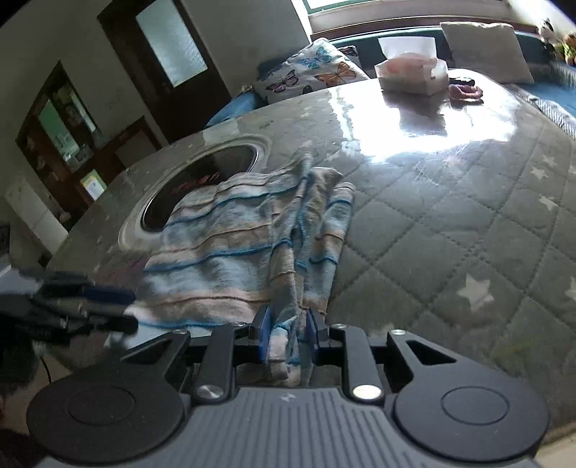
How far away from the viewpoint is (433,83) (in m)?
0.353

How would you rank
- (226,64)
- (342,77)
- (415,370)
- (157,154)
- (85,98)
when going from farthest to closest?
(85,98) → (226,64) → (342,77) → (157,154) → (415,370)

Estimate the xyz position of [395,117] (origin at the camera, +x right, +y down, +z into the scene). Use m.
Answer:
(0.161, -0.198, 0.343)

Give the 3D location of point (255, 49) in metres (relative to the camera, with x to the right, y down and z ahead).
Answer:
(-0.249, -1.534, 1.635)

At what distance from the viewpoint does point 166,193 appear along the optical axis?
47.1 centimetres

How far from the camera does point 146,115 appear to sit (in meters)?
2.175

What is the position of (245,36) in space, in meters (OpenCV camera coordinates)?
(-0.325, -1.628, 1.559)

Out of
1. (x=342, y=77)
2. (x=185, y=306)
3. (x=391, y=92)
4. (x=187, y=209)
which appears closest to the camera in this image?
(x=185, y=306)

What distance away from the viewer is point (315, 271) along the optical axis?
19.4 cm

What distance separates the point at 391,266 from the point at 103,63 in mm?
3124

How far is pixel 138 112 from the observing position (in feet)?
7.038

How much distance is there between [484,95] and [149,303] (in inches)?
22.63

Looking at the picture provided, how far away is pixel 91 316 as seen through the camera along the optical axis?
16.9 cm

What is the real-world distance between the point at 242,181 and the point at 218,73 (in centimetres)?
215.1

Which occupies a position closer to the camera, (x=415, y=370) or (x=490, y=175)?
(x=415, y=370)

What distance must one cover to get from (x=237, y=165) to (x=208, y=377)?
0.403 m

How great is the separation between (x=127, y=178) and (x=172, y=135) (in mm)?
2027

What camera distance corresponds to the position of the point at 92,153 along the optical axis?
6.705 ft

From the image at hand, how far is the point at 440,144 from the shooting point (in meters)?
0.259

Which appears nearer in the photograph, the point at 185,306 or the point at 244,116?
the point at 185,306

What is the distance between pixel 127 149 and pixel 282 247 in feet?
10.231

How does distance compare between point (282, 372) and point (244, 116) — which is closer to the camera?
point (282, 372)

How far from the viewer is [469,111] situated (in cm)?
29.1
